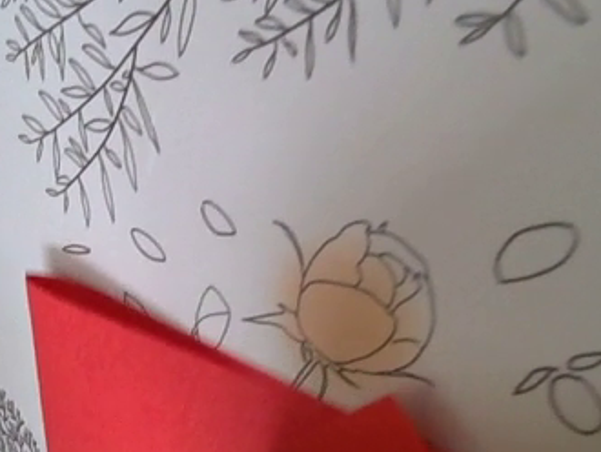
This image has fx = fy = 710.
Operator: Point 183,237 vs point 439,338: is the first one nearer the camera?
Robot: no
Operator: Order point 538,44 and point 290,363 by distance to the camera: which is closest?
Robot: point 538,44
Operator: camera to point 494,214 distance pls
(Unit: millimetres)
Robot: 65
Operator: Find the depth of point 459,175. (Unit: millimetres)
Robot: 66
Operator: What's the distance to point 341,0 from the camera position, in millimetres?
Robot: 70
